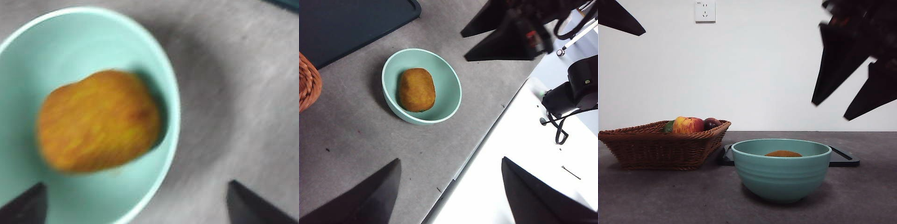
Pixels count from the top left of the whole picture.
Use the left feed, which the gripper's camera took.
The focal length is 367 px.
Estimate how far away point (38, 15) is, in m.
0.272
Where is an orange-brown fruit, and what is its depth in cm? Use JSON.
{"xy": [99, 122], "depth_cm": 19.5}
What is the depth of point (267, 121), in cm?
21.1
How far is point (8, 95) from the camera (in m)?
0.221
